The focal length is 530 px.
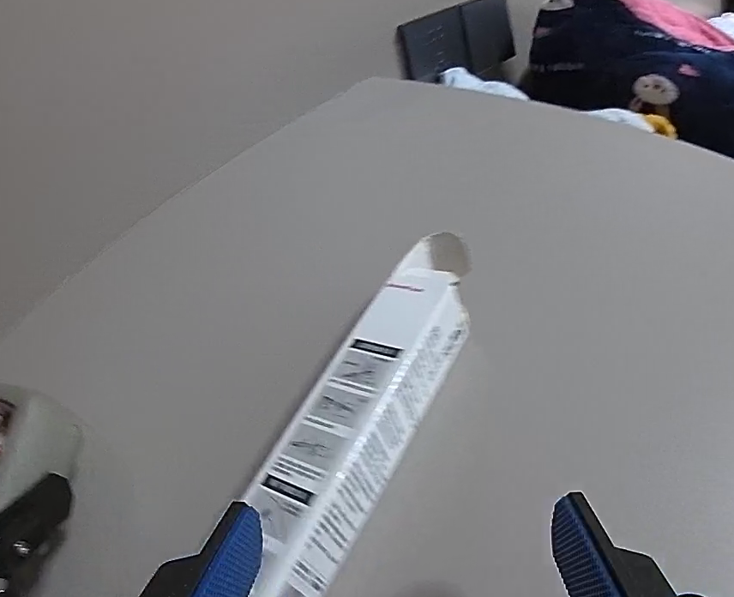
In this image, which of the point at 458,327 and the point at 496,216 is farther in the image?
the point at 496,216

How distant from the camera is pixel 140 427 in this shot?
8.44 inches

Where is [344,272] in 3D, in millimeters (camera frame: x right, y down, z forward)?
(-11, -13, 256)

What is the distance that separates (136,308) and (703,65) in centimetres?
52.1

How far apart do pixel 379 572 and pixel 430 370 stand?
0.072m

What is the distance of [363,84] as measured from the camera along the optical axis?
0.452 meters

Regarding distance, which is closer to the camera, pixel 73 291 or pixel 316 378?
pixel 316 378

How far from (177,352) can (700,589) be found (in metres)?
0.237

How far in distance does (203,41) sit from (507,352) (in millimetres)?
312

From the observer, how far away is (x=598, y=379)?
0.177 meters

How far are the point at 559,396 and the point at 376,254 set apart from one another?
11.9 centimetres

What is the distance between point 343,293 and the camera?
0.244 metres

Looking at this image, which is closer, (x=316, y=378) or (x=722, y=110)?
(x=316, y=378)

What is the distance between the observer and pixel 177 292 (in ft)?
0.921

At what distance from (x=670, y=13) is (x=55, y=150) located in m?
0.620

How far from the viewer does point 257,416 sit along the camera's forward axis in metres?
0.203

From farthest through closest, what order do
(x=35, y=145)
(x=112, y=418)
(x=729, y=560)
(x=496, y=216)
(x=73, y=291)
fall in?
1. (x=73, y=291)
2. (x=35, y=145)
3. (x=496, y=216)
4. (x=112, y=418)
5. (x=729, y=560)

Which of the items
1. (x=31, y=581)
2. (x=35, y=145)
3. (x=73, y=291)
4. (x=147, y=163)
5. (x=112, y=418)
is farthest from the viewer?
(x=147, y=163)

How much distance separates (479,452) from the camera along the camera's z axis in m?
0.168

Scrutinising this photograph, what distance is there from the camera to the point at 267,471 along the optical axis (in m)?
0.151

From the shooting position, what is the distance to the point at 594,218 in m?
0.244

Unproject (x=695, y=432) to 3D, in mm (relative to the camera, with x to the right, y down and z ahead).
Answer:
(112, 43, 151)

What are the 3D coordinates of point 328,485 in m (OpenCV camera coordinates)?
(-0.011, 0.053, 0.142)
